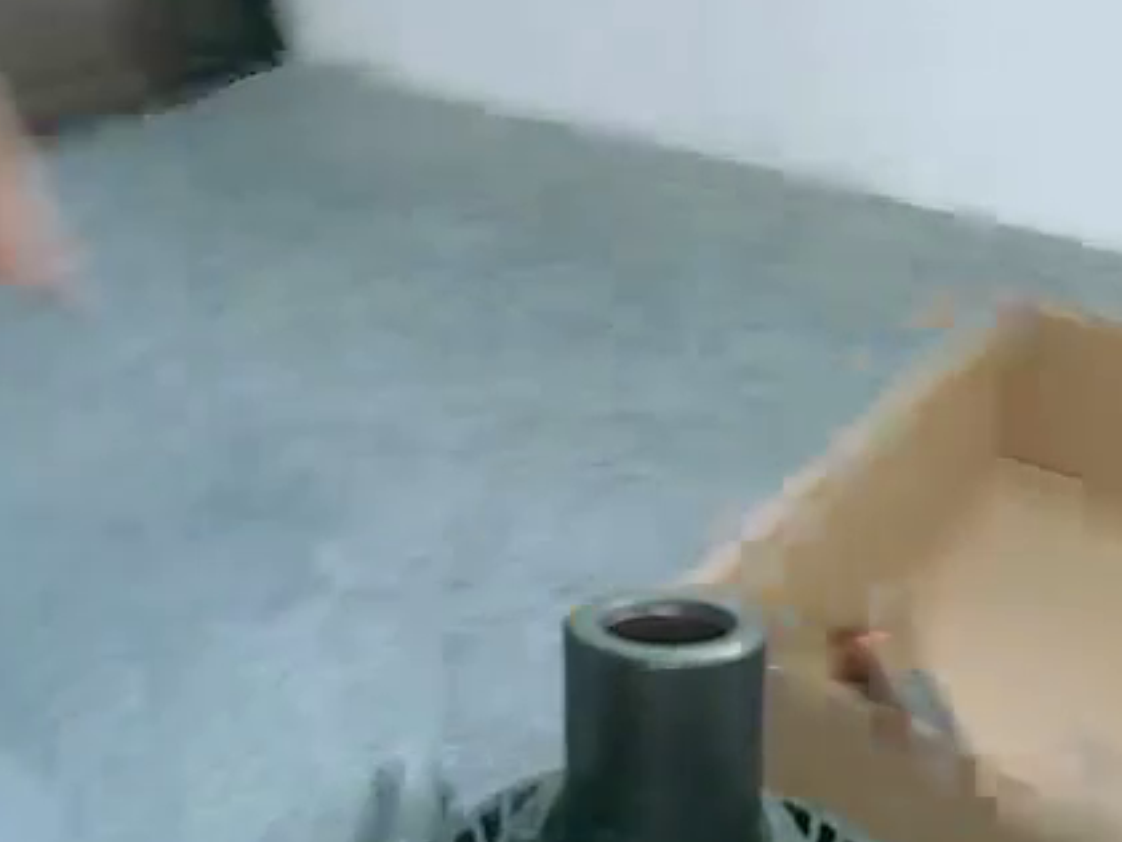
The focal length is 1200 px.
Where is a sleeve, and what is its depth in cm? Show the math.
Location: (662, 742)
Edges: (558, 799), (760, 799)
Apparent size = 760 - 558 = 202 px
True size ≈ 1.8 cm
Distance = focal length * true size / apparent size = 1200 * 1.8 / 202 = 10.7 cm
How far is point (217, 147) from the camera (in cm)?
61.3
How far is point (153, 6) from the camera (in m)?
0.681
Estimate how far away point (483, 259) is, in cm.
49.4
